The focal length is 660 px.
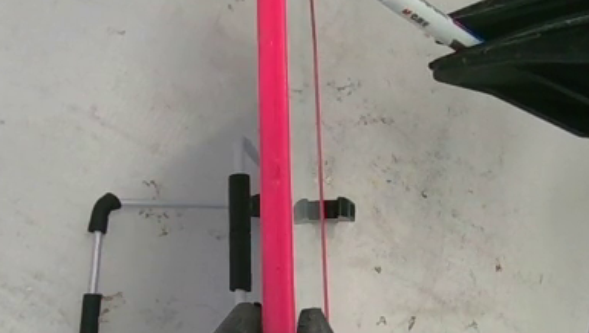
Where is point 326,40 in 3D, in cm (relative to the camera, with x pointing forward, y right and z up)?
(52.9, 2.5, 9.7)

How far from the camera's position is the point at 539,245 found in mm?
534

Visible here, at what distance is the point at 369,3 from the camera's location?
1.844 ft

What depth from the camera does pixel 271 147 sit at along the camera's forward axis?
0.126 meters

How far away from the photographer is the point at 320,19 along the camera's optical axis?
534 millimetres

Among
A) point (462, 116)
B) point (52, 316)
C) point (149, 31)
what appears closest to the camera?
point (52, 316)

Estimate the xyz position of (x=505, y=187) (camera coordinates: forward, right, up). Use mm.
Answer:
(544, 174, -17)

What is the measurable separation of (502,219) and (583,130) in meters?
0.240

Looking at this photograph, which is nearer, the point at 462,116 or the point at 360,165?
the point at 360,165

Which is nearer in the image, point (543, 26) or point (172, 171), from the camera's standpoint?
point (543, 26)

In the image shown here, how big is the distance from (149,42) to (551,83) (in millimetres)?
280

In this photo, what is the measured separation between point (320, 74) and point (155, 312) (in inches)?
8.78

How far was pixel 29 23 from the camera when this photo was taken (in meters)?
0.435

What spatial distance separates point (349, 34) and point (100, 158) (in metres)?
0.228

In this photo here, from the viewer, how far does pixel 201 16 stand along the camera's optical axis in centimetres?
49.0

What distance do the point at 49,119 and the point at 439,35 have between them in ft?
0.819

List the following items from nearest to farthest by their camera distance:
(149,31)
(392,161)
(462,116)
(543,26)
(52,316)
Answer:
1. (543,26)
2. (52,316)
3. (149,31)
4. (392,161)
5. (462,116)

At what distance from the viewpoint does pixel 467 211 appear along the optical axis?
0.517m

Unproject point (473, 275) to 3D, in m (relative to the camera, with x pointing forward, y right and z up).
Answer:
(0.496, 0.137, -0.083)

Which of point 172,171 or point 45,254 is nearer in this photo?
point 45,254

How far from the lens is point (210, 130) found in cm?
45.6

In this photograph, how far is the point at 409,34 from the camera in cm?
56.6

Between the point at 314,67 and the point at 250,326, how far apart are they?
405 millimetres
